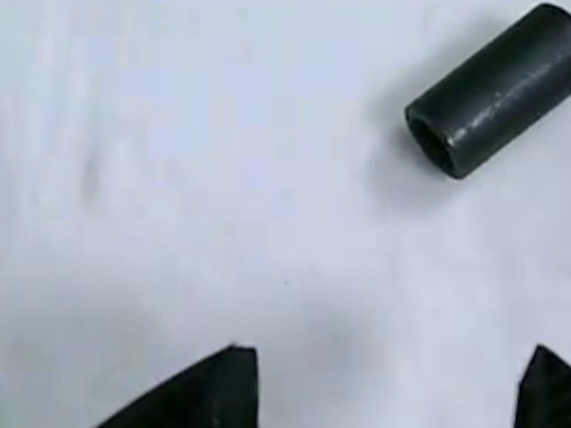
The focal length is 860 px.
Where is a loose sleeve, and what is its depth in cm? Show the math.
Pixel: (497, 90)
Endpoints: (476, 54), (530, 125)
Apparent size = √((530 - 476)² + (125 - 54)²) = 89 px
Physical size ≈ 1.7 cm
Distance = focal length · physical size / apparent size = 860 · 1.7 / 89 = 16.4 cm
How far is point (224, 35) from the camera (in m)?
0.191
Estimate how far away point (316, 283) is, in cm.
17.3
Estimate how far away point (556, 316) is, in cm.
16.6
